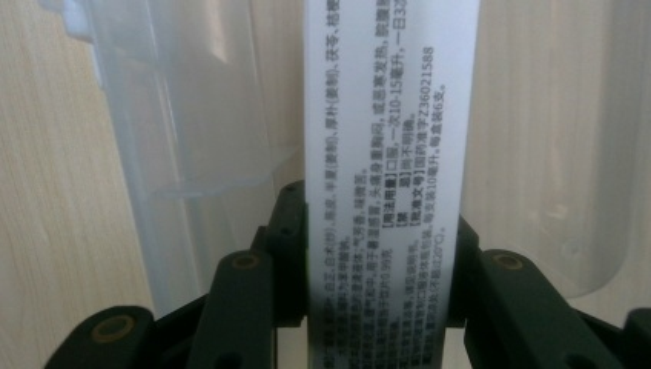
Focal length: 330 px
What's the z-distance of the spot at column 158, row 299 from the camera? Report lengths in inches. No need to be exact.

I'd estimate 7 in.

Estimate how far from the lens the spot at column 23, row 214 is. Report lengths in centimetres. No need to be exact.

The depth is 17 cm.

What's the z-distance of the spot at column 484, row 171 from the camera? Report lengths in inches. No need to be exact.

Roughly 7 in from the viewpoint.

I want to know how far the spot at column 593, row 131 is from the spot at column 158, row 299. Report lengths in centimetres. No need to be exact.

~23 cm

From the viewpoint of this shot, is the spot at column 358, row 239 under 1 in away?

No.

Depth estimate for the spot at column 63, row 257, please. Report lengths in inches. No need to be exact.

I'd say 7 in.

